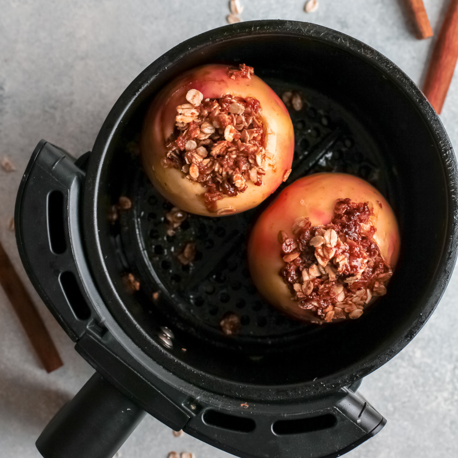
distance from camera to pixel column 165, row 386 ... 331 mm
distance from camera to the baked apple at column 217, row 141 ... 338 mm
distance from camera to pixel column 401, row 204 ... 404 mm
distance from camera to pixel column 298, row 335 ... 409 mm
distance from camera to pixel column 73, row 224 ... 331 mm
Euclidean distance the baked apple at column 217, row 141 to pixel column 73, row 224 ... 84 mm
